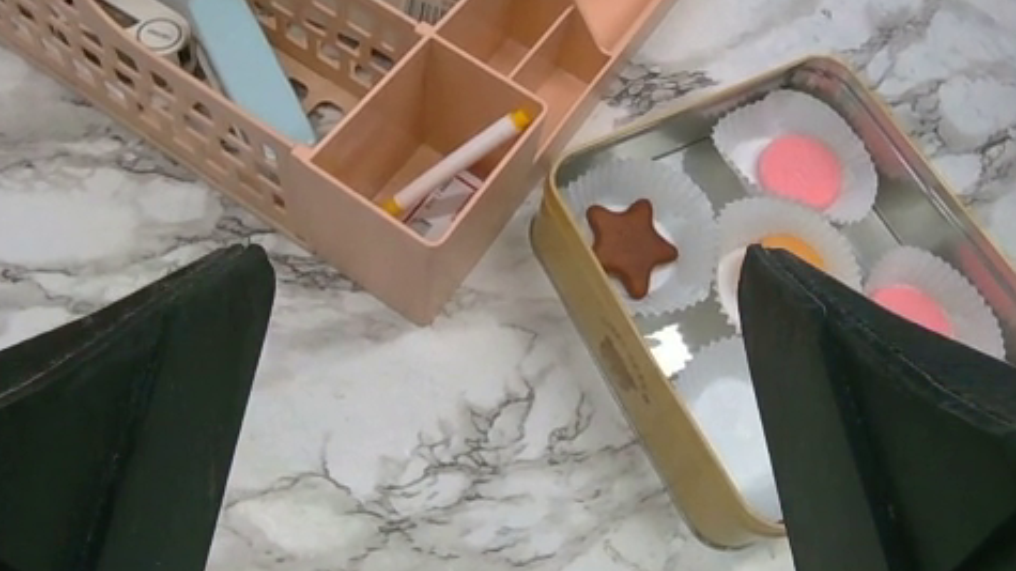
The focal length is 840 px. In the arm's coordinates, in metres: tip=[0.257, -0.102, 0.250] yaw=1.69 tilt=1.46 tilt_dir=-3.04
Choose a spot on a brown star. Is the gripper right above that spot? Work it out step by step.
Brown star: pixel (629, 244)
Spot straight below the gripper: (436, 519)
Error right in the image: about 0.085 m
Error up in the image: about 0.125 m
Image right, in the arm's axes = (cos(yaw), sin(yaw)) = (cos(1.69), sin(1.69)) = (-0.119, 0.993)
Image up, in the arm's axes = (-sin(yaw), cos(yaw)) = (-0.993, -0.119)
Move = error right * image right + error up * image up = 0.085 * (-0.119, 0.993) + 0.125 * (-0.993, -0.119) = (-0.134, 0.070) m
Goal = tip + move = (0.257, -0.102) + (-0.134, 0.070) = (0.123, -0.032) m
Distance to move = sqrt((-0.134)^2 + 0.070^2) = 0.151 m
Lined up (within 0.02 m)? 0.151 >= 0.02, so no
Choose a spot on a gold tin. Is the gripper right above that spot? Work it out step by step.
Gold tin: pixel (597, 311)
Spot straight below the gripper: (436, 519)
Error right in the image: about 0.063 m
Error up in the image: about 0.081 m
Image right, in the arm's axes = (cos(yaw), sin(yaw)) = (cos(1.69), sin(1.69)) = (-0.119, 0.993)
Image up, in the arm's axes = (-sin(yaw), cos(yaw)) = (-0.993, -0.119)
Move = error right * image right + error up * image up = 0.063 * (-0.119, 0.993) + 0.081 * (-0.993, -0.119) = (-0.088, 0.053) m
Goal = tip + move = (0.257, -0.102) + (-0.088, 0.053) = (0.169, -0.049) m
Distance to move = sqrt((-0.088)^2 + 0.053^2) = 0.103 m
Lined up (within 0.02 m)? 0.103 >= 0.02, so no
